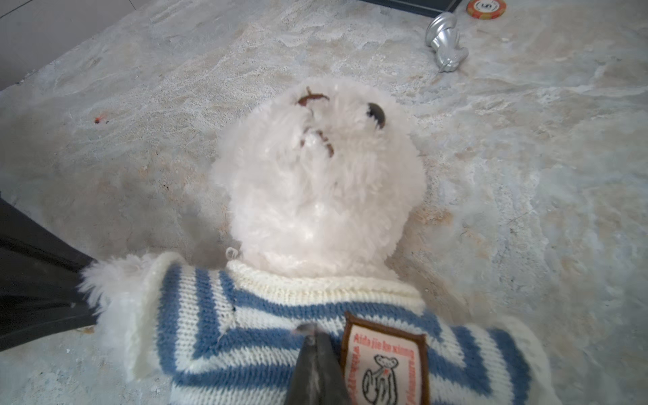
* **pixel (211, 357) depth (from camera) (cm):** 8.9
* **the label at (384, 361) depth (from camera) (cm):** 8.2
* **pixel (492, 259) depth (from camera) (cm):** 15.8
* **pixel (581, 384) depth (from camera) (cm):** 12.7
